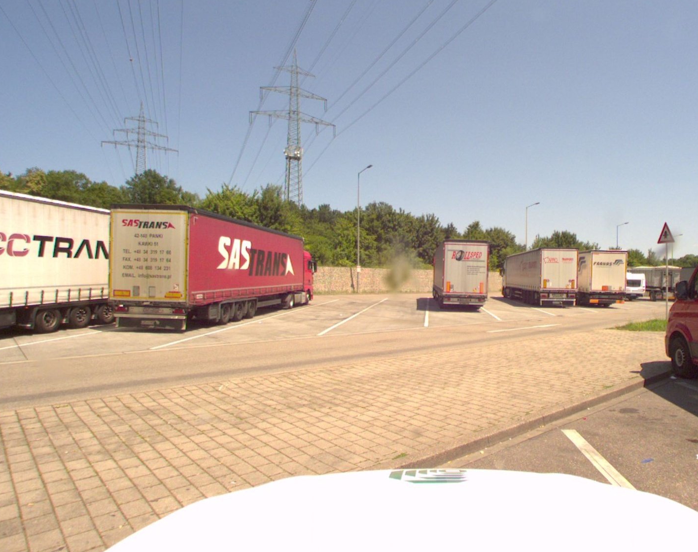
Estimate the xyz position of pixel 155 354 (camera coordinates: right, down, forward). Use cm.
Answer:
(-439, 182, 1200)

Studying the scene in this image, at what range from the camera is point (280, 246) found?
25.0 metres

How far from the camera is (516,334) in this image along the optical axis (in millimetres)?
14193

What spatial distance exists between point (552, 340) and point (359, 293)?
1443 inches

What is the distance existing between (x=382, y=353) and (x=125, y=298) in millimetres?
9652

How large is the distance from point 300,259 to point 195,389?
22.0 m

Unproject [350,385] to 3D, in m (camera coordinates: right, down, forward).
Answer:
(0.07, 1.53, 6.79)

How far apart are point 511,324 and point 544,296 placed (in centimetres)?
1364

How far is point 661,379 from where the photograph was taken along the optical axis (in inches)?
280

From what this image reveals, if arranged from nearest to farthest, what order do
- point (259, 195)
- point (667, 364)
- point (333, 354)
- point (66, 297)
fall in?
point (667, 364) → point (333, 354) → point (66, 297) → point (259, 195)

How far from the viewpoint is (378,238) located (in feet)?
185

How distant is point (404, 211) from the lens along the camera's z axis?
61426mm

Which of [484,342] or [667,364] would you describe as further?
[484,342]

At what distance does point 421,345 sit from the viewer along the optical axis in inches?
482

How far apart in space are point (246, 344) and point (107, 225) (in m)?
6.24

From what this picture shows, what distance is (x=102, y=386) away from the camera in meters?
7.84

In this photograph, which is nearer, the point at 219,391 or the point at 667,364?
the point at 219,391

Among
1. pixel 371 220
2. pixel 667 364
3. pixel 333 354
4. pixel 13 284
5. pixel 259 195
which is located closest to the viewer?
pixel 667 364

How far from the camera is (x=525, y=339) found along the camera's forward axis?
1177cm

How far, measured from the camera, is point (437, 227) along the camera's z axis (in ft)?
205

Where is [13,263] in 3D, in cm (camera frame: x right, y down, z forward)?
(-911, -33, 1491)

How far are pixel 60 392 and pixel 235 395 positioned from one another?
9.46 ft

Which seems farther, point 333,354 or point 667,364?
point 333,354
